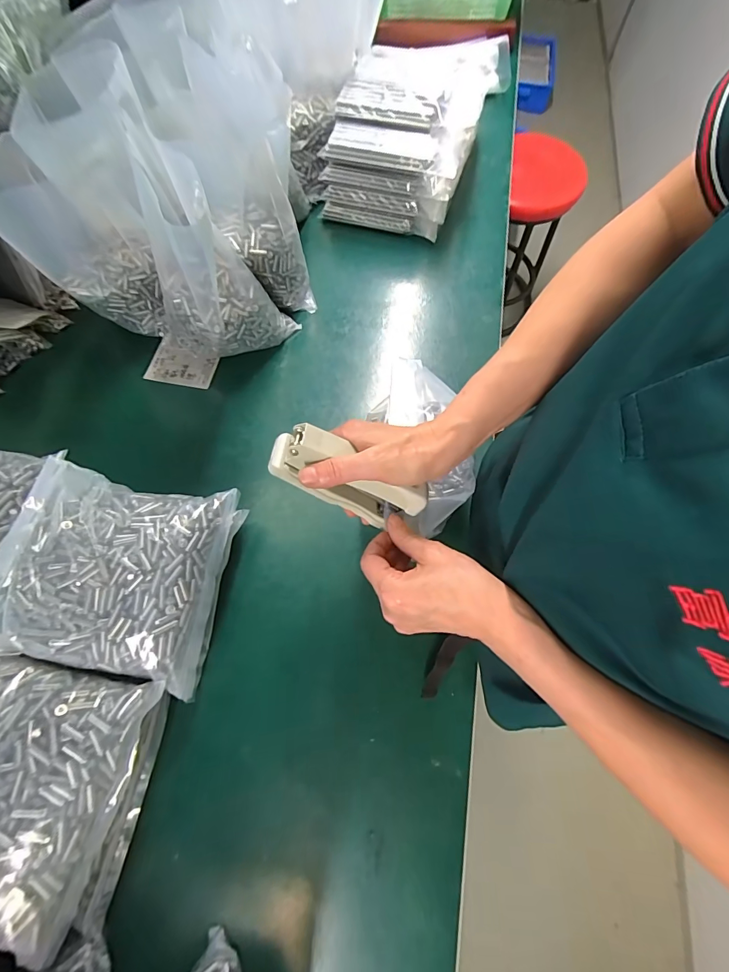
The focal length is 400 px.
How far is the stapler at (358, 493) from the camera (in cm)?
30.4
